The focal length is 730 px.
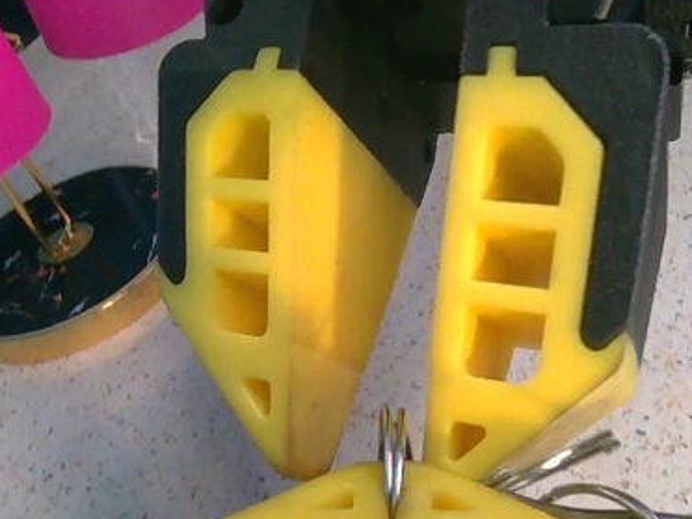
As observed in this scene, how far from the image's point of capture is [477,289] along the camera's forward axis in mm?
95

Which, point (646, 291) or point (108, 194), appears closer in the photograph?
point (646, 291)

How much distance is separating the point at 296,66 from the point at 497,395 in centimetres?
5.6

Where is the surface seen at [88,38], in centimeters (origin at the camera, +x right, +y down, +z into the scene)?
(-11.5, -9.9, 32.7)

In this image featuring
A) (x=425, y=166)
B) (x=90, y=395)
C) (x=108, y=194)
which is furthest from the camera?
(x=108, y=194)

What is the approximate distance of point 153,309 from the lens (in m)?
0.415

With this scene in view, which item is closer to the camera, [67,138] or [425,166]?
[425,166]

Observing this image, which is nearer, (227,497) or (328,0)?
(328,0)

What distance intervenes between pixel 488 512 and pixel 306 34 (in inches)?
2.84

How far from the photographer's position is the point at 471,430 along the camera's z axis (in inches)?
3.98

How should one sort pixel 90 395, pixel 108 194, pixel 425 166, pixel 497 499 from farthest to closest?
pixel 108 194 → pixel 90 395 → pixel 425 166 → pixel 497 499

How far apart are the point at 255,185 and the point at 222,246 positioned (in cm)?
1.2

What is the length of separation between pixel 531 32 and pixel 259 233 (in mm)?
54

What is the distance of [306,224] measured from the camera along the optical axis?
0.368ft

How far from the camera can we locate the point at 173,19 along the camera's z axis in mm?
336

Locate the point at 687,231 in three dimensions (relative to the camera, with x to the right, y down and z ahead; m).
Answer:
(0.168, -0.014, 0.347)

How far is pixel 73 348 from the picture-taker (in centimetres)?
40.4

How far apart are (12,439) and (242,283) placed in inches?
12.18

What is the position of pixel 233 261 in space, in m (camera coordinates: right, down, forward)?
(-0.017, 0.000, 0.113)

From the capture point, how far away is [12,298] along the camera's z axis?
1.391ft

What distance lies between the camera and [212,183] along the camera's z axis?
11.3cm

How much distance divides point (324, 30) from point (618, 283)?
60mm

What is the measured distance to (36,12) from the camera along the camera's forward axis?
1.078ft
